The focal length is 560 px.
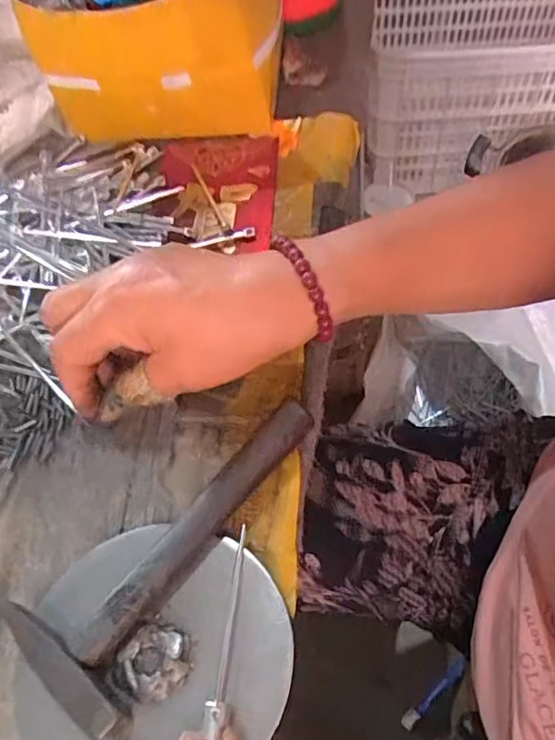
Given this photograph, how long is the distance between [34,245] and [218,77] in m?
0.170

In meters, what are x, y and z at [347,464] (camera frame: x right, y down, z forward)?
(0.056, 0.076, 0.428)

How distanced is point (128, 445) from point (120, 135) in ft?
0.841

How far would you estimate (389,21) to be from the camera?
1.408 m

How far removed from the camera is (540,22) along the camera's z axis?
1488 millimetres

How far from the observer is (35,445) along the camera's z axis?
0.338 m

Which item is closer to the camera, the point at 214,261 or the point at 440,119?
the point at 214,261

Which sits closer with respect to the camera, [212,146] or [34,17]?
[34,17]

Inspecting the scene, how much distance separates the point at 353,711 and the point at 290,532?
579 millimetres

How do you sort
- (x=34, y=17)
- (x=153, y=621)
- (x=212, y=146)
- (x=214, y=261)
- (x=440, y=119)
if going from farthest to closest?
1. (x=440, y=119)
2. (x=212, y=146)
3. (x=34, y=17)
4. (x=214, y=261)
5. (x=153, y=621)

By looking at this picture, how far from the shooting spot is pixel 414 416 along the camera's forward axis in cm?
95.3

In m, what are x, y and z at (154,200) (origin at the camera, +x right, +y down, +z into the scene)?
(-0.080, -0.113, 0.421)

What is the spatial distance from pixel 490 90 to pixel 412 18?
1.357ft

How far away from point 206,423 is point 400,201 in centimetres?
80.2

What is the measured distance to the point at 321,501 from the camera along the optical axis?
0.411 m

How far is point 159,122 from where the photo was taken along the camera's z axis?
452mm

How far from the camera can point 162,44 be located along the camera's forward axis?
40.1cm

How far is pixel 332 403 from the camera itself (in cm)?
99.4

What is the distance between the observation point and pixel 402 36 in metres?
1.442

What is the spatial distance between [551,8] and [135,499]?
1.703 metres

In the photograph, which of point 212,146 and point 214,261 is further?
point 212,146

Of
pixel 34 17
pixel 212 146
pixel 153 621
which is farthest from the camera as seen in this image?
pixel 212 146

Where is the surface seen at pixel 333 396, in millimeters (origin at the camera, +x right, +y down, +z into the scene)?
(105, 53, 991)
